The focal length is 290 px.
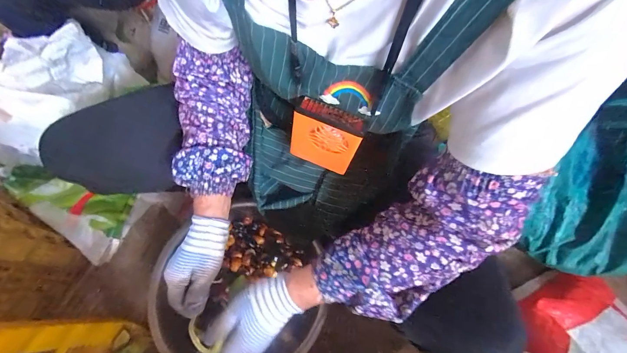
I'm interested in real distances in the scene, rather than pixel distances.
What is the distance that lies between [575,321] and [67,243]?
1.054 meters

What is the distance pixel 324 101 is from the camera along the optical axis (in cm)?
32.9

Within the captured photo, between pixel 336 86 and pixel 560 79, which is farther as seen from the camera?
pixel 336 86

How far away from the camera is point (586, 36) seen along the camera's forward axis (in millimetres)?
172

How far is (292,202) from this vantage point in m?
0.439

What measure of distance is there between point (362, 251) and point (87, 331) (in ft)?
1.728

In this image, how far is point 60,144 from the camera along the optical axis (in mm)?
441

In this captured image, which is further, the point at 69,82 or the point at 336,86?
the point at 69,82

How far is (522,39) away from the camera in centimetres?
18.0

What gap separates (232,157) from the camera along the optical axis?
39.9 centimetres

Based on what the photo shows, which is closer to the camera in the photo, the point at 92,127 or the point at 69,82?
the point at 92,127

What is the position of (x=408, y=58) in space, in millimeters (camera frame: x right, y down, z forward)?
(81, -101, 245)

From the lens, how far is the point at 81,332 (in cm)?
49.7

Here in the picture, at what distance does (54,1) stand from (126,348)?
906mm

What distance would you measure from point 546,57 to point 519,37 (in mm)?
28

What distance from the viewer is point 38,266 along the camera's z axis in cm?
54.5

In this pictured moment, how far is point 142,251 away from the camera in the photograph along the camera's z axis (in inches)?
27.73

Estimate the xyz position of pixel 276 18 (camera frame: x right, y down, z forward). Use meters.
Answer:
(-0.033, -0.141, 0.256)

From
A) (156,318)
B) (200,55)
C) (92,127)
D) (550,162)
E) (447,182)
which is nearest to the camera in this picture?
(550,162)

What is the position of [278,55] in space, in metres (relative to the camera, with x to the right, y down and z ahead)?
(-0.036, -0.123, 0.293)

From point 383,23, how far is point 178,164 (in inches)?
12.11

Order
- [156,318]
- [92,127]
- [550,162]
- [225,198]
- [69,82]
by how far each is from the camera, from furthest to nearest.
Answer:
[69,82] > [156,318] > [92,127] > [225,198] > [550,162]

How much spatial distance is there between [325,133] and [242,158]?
13.3 centimetres
